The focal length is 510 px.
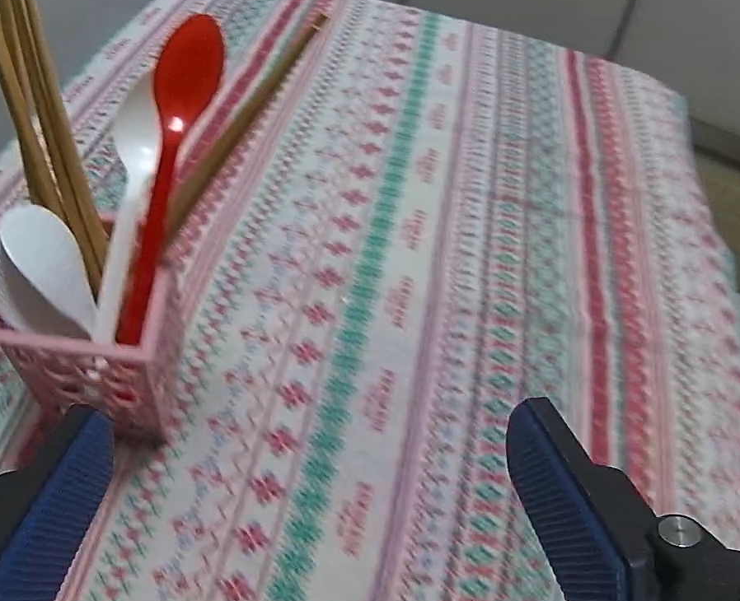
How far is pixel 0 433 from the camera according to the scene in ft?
0.896

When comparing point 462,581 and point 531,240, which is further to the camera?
point 531,240

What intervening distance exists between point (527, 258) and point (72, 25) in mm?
635

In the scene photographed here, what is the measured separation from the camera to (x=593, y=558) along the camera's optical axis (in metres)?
0.079

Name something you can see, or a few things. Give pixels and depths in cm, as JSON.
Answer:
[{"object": "holder", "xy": [99, 369], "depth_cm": 22.3}]

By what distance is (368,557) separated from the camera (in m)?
0.284

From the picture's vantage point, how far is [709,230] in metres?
0.435

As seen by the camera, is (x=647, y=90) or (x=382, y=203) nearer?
(x=382, y=203)

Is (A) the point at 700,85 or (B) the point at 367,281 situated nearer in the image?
(B) the point at 367,281

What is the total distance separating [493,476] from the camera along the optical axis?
0.315 metres

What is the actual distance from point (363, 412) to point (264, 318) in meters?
0.089

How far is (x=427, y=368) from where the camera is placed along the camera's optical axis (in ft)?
1.150

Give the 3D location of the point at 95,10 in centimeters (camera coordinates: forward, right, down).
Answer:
(64.0, -37.9, -39.8)

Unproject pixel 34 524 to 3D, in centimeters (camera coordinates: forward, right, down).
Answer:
(7.5, -5.3, 3.8)

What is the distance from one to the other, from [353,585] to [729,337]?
323mm

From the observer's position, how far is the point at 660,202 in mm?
446

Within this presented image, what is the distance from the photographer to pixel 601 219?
16.99 inches

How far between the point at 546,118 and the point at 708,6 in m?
0.688
